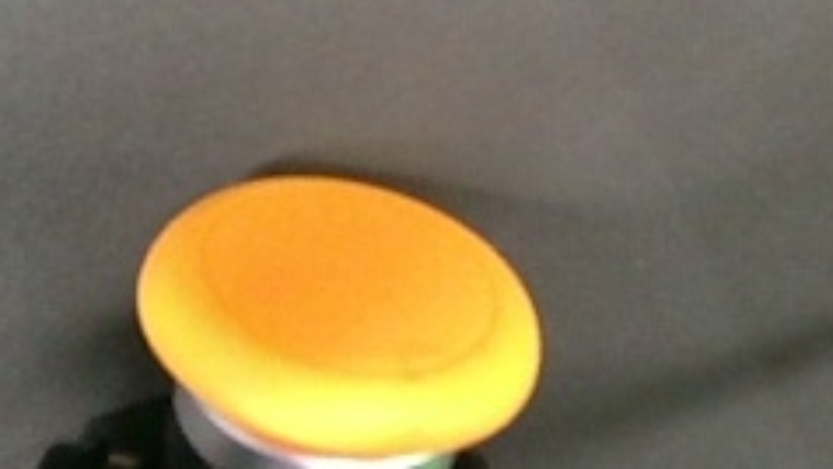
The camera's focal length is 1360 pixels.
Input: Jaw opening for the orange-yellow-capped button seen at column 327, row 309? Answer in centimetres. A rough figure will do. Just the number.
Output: 4
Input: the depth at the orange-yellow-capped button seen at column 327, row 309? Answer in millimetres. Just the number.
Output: 130
